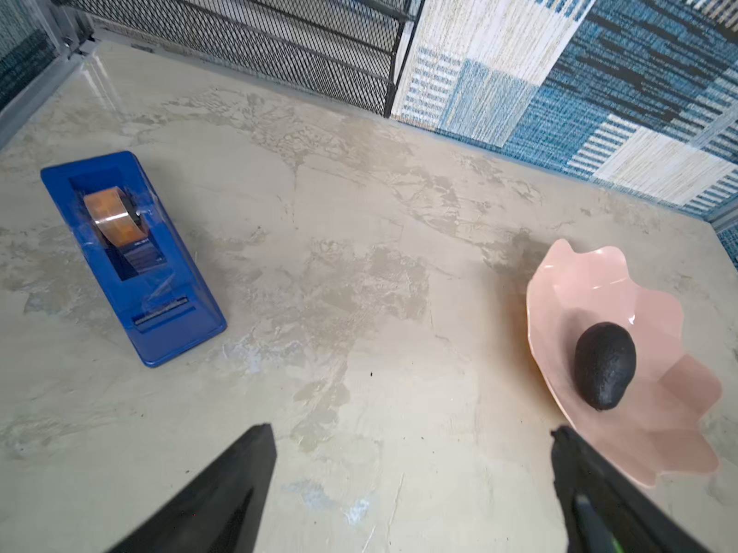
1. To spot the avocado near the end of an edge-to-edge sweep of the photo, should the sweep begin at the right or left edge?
Left.
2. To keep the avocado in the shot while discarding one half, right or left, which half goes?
Left.
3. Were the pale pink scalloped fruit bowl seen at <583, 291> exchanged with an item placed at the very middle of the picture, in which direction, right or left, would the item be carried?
Right.
